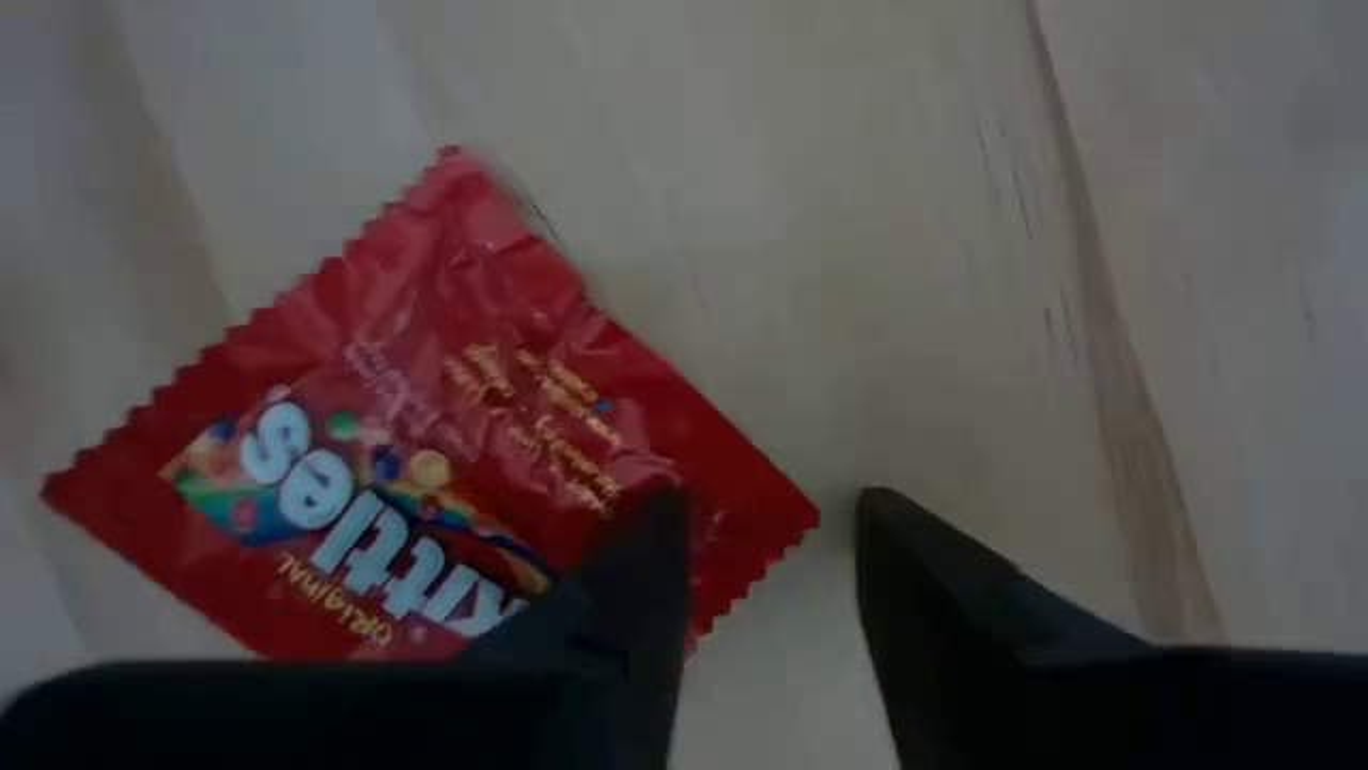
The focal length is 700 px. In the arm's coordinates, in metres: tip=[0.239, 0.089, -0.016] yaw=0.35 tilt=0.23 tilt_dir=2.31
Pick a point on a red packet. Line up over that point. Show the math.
Red packet: at (392, 452)
Going straight down, the gripper lands at: (757, 506)
Error right in the picture: about -0.049 m
Error up in the picture: about 0.012 m
Picture right, in the arm's axes = (cos(yaw), sin(yaw)) = (cos(0.35), sin(0.35)) = (0.939, 0.343)
Picture up, in the arm's axes = (-sin(yaw), cos(yaw)) = (-0.343, 0.939)
Move = error right * picture right + error up * picture up = -0.049 * (0.939, 0.343) + 0.012 * (-0.343, 0.939) = (-0.050, -0.006) m
Target = tip + move = (0.239, 0.089) + (-0.050, -0.006) = (0.189, 0.083) m
Distance to move = sqrt((-0.050)^2 + (-0.006)^2) = 0.050 m
Lined up to begin with (within 0.02 m)? 0.050 >= 0.02, so no
